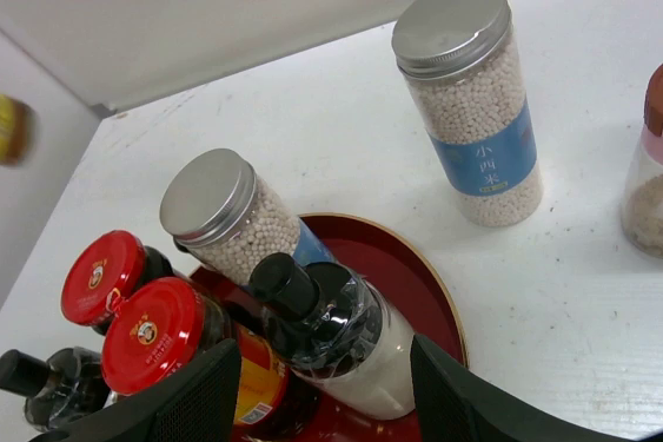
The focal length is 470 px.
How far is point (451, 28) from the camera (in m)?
0.220
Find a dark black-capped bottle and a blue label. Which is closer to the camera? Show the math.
Dark black-capped bottle: at (331, 327), depth ≈ 21.5 cm
Blue label: at (485, 167), depth ≈ 27.6 cm
Comparison: 21.5 < 27.6
Closer: dark black-capped bottle
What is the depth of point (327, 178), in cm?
43.8
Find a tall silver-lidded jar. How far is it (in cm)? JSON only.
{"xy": [453, 46], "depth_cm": 21.4}
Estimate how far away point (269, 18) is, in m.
0.584
